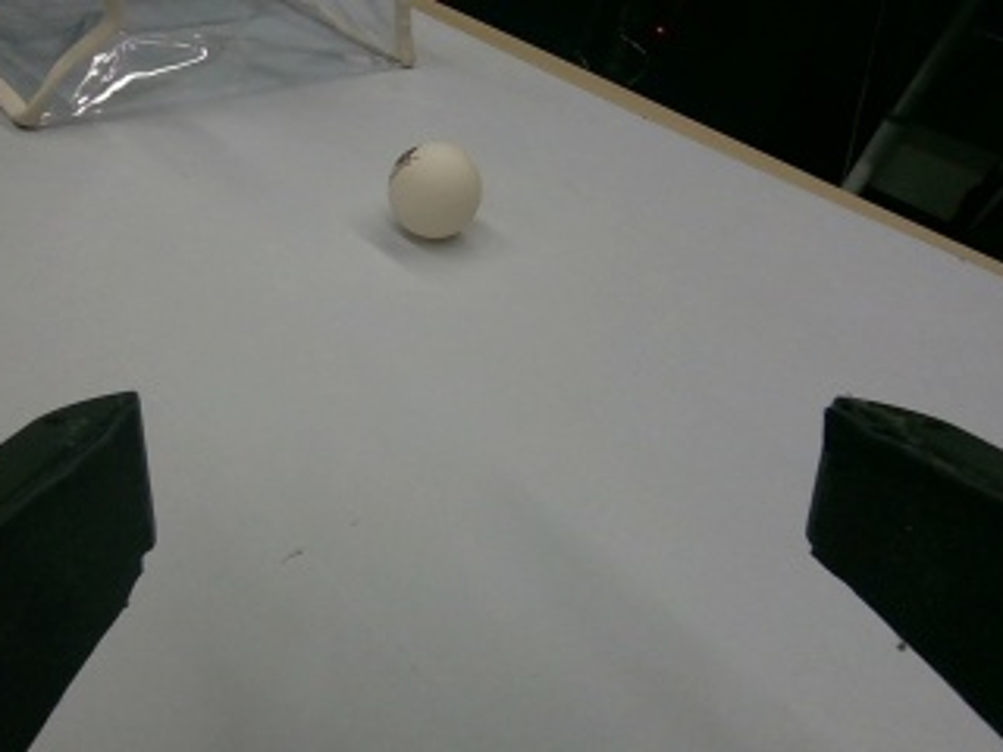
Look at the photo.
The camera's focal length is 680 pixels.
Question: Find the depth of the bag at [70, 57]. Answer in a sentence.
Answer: It's about 307 mm away.

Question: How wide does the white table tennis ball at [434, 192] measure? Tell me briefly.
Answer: Around 38 mm across.

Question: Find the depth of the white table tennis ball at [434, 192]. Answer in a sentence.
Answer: The camera is 273 mm from the white table tennis ball at [434, 192].

